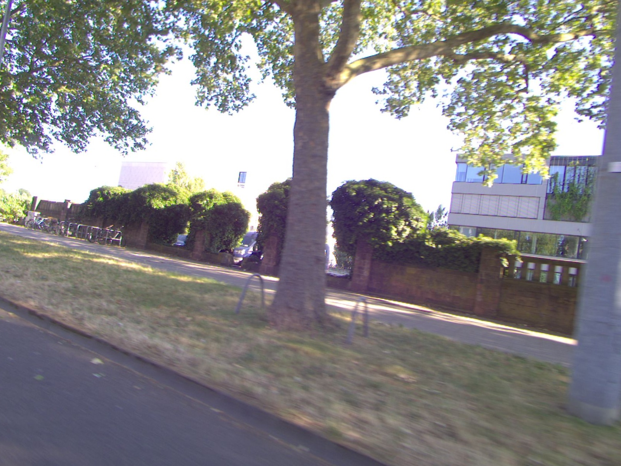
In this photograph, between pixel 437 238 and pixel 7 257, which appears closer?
pixel 7 257

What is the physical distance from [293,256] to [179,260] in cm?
1331

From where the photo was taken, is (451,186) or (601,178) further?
(451,186)

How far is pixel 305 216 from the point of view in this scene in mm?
6561

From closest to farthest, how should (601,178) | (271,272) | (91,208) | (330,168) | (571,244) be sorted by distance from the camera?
1. (601,178)
2. (330,168)
3. (271,272)
4. (91,208)
5. (571,244)

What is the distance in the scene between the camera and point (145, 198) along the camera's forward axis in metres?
22.1

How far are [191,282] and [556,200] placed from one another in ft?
144

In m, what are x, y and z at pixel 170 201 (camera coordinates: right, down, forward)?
(-8.17, -1.73, 22.21)

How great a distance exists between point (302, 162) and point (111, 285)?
16.2 feet

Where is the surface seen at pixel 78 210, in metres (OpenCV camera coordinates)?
(-16.56, -1.55, 27.11)

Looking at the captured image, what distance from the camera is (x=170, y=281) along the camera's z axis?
10191 millimetres

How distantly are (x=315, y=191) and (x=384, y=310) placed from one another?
5.92 meters

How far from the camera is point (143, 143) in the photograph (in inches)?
728

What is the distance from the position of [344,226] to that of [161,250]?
1140cm

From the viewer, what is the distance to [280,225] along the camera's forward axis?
17.7m

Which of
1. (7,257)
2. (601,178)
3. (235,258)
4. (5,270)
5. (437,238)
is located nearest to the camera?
(601,178)

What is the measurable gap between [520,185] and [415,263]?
35.9 m

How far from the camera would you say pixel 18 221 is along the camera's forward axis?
3078cm

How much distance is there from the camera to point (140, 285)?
28.7 ft

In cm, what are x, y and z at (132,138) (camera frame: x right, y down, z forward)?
(-864, -439, 1861)

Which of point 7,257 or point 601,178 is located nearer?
point 601,178

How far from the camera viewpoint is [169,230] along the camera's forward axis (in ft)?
75.1

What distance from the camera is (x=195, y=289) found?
9.56 m
